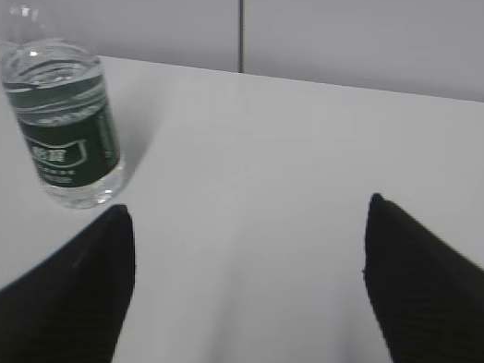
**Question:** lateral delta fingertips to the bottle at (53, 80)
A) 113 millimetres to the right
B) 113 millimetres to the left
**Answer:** B)

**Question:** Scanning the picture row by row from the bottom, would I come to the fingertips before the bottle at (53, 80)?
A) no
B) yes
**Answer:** B)

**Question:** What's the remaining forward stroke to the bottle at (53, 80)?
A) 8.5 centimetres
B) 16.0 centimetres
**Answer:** B)

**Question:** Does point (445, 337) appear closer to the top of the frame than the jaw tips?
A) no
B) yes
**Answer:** A)

